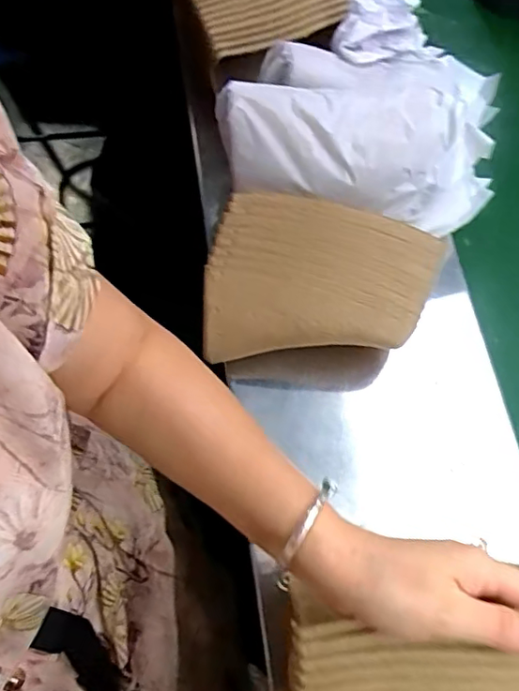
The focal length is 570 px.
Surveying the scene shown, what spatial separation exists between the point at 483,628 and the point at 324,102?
14.85 inches

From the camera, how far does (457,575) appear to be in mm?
298

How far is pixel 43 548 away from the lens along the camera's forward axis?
31.2 cm

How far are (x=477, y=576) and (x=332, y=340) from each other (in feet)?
0.688

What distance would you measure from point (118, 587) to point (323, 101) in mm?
457

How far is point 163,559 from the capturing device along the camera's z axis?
0.563 meters

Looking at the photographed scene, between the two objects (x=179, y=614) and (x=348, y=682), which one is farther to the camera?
(x=179, y=614)

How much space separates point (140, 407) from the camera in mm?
372

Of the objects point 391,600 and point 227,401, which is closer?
point 391,600

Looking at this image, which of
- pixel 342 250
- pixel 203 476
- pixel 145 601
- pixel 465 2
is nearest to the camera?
pixel 203 476

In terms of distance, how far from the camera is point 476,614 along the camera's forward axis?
296mm

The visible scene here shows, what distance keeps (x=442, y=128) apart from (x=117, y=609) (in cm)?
49.5

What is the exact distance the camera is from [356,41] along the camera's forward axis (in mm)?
502

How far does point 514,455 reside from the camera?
490mm

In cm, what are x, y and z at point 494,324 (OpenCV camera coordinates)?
(22.2, -2.0, 54.2)

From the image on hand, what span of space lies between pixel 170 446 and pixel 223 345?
12.3 centimetres

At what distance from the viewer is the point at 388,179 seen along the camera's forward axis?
45.1cm

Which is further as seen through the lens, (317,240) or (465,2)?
(465,2)

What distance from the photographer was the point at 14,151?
257 mm

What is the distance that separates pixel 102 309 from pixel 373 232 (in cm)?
20.5

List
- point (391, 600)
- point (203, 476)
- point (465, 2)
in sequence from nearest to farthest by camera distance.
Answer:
point (391, 600) → point (203, 476) → point (465, 2)

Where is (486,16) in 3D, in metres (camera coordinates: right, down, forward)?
(0.287, -0.416, 0.725)

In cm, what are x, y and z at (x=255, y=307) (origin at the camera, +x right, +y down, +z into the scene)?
(-0.3, -3.0, 44.9)
